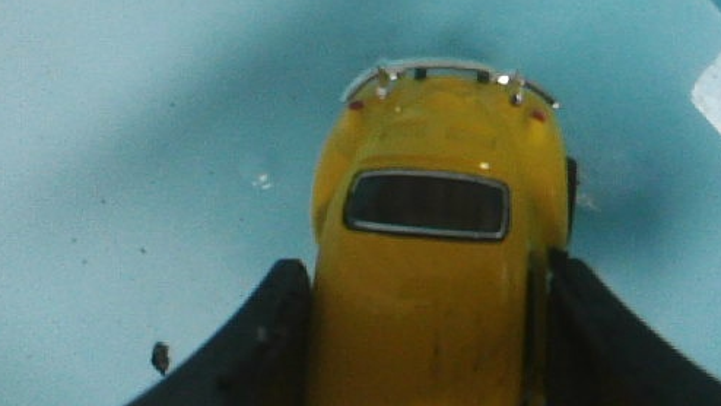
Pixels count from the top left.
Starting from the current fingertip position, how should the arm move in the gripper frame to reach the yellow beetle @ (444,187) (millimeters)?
right: 3 millimeters, up: 27 millimeters and forward: 2 millimeters
